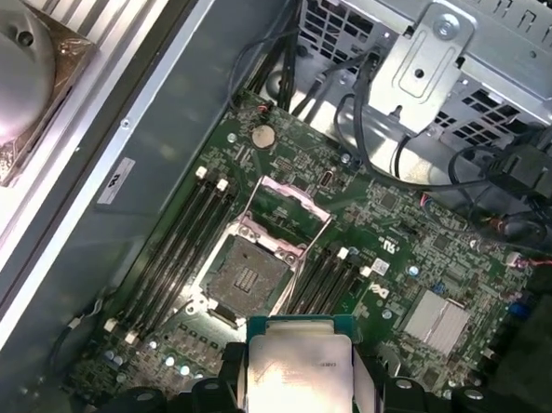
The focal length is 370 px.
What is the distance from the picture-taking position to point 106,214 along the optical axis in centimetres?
22.4

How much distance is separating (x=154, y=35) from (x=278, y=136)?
0.162 metres

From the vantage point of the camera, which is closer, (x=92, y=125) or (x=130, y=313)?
(x=92, y=125)

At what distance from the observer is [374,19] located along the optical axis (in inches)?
9.82

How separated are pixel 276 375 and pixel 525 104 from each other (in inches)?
9.40

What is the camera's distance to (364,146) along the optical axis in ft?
0.932

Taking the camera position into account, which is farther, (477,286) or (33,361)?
(477,286)

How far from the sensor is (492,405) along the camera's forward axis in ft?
0.323

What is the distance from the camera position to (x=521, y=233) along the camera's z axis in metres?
0.316

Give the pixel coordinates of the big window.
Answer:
(299, 199)

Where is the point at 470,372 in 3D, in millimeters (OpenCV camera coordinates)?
(170, 145, 315)

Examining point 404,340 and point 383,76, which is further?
point 404,340

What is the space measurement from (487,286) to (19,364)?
359 mm

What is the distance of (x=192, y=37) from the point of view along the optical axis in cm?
17.9

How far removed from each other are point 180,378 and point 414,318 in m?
0.206

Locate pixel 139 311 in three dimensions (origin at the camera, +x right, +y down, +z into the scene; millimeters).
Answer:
(-117, 90, 315)

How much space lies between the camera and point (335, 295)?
1.028ft

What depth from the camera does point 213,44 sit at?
0.217m

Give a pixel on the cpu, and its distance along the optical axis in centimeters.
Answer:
(294, 373), 14.9 centimeters
